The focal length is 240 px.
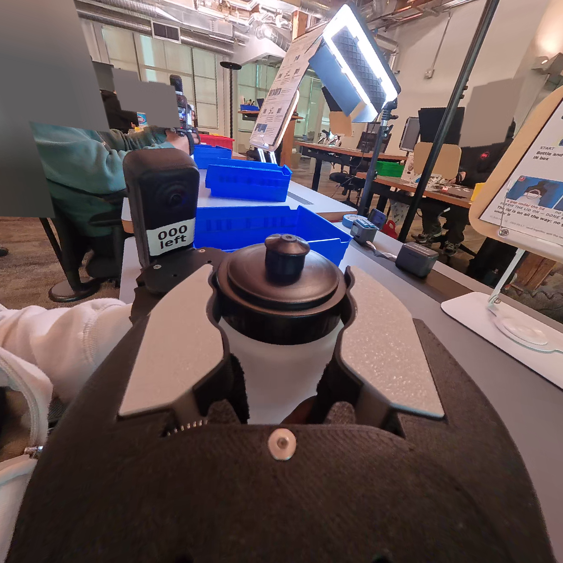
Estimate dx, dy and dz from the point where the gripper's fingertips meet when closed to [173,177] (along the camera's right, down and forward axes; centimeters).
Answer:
(-6.9, -6.0, 1.1)

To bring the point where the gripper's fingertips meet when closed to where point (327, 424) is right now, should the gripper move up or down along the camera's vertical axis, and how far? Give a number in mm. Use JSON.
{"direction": "down", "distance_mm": 42}

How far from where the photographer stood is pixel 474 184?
205.9 centimetres

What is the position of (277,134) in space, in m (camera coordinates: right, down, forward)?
(-0.015, -0.595, 0.956)

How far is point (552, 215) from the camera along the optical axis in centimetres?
34.8

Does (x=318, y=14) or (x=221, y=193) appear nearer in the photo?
(x=221, y=193)

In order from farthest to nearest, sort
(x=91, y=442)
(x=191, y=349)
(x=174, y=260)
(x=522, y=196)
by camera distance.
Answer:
1. (x=522, y=196)
2. (x=174, y=260)
3. (x=191, y=349)
4. (x=91, y=442)

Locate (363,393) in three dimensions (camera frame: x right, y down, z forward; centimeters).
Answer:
(2.3, 3.1, 6.5)

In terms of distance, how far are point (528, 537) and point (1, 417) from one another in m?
0.271

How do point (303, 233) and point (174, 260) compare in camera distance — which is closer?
point (174, 260)

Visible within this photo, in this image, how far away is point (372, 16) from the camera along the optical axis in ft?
12.670

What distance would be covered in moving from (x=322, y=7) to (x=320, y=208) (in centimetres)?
519.9

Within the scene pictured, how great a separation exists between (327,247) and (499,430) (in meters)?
0.398

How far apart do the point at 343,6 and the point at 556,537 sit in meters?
1.016

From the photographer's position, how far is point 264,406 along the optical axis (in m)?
0.258

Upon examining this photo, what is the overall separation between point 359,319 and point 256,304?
42 mm

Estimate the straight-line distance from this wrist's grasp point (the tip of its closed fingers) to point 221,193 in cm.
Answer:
76.5

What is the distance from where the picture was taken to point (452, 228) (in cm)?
218.8

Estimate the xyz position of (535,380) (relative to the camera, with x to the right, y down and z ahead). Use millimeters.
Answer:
(365, 142, 339)

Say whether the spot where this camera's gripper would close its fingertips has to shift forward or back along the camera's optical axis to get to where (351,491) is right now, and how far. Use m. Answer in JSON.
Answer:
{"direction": "back", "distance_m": 0.101}

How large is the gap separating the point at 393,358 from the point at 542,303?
272.2 cm

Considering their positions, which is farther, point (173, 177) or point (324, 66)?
point (324, 66)

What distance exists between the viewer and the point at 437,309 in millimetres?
463

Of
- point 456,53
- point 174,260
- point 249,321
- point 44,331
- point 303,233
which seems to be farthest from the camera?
point 456,53

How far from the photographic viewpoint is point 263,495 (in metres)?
0.043

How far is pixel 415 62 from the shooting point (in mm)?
4354

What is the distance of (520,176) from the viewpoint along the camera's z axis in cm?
38.0
